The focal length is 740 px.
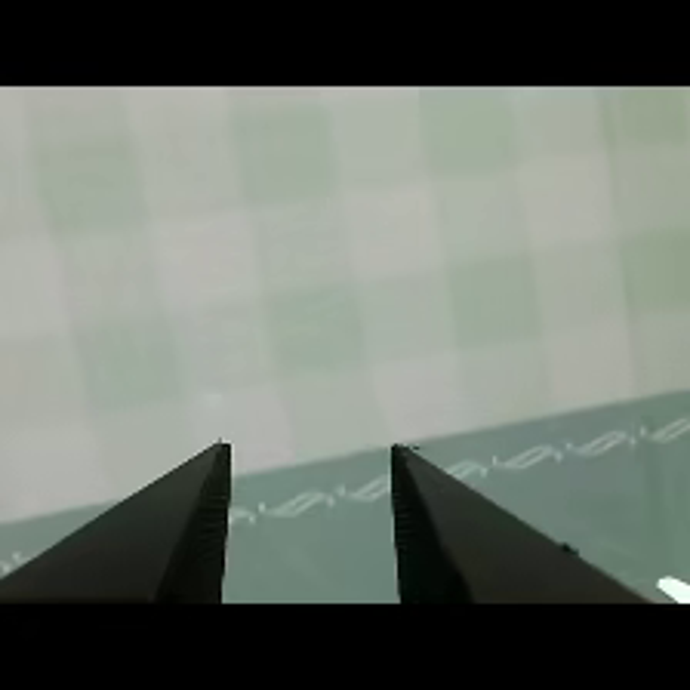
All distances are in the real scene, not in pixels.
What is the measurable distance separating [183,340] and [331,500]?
0.094 metres

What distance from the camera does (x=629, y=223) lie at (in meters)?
0.325

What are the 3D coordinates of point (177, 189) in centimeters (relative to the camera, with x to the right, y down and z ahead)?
(-5.9, -6.8, 30.0)

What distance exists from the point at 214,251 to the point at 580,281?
16.0 centimetres

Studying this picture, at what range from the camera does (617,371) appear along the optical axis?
331 millimetres

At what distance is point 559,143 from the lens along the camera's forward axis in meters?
0.319

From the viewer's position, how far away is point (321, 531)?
324 mm

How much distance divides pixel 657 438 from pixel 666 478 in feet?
0.064

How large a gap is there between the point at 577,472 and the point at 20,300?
0.251 m

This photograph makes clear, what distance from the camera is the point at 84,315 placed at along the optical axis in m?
0.301

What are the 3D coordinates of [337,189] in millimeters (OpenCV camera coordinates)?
(7, -70, 309)

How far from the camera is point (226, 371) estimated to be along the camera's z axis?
1.019ft

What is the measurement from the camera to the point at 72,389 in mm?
304

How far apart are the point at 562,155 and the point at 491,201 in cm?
3.7

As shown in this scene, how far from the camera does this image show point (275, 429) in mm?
316

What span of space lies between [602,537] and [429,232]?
0.528ft

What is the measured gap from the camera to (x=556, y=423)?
33.0 cm

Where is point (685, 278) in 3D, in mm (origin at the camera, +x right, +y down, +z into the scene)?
(163, -35, 331)
